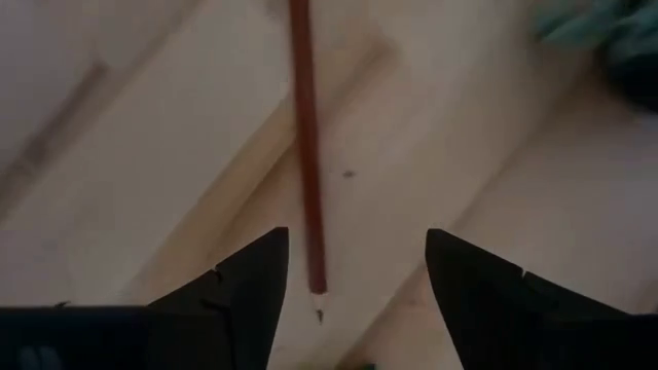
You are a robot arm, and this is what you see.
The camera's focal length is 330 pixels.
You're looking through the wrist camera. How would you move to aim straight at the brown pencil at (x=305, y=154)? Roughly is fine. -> The offset is 2 cm to the left and 2 cm up.
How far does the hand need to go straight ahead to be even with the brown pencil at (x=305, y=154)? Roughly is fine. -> Close to 3 cm.
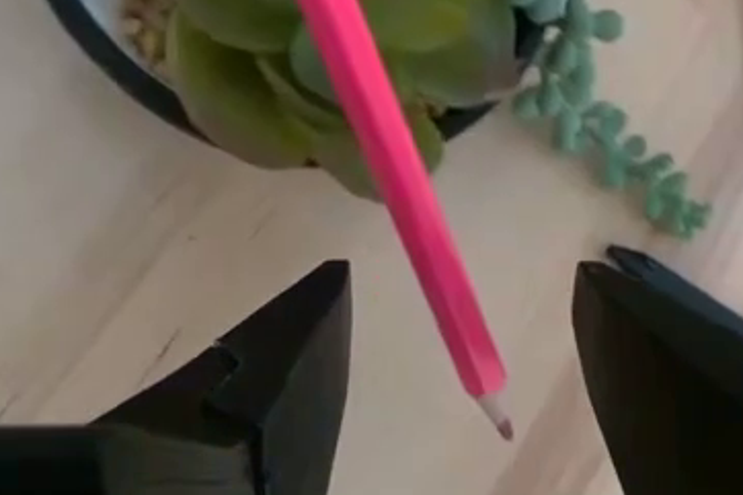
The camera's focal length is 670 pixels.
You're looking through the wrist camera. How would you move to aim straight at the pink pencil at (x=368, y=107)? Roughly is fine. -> The offset is 2 cm to the left and 3 cm up.
